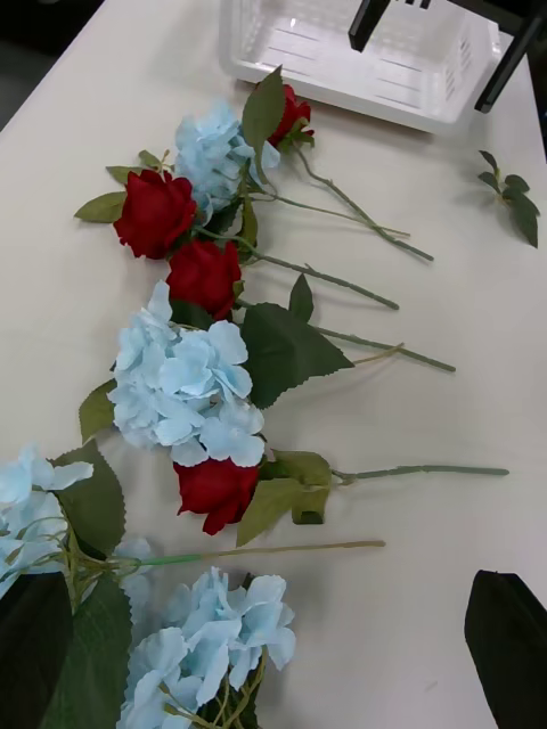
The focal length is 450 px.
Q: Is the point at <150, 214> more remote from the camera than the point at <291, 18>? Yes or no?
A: No.
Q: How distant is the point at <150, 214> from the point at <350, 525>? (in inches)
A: I'd say 13.4 inches.
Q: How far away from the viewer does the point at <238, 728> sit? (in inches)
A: It's 10.2 inches away.
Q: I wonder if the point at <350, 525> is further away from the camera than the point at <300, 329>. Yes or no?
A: Yes.
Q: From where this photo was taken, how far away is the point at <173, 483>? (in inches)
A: 14.7 inches.
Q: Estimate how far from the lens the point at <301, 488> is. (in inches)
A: 13.9 inches.
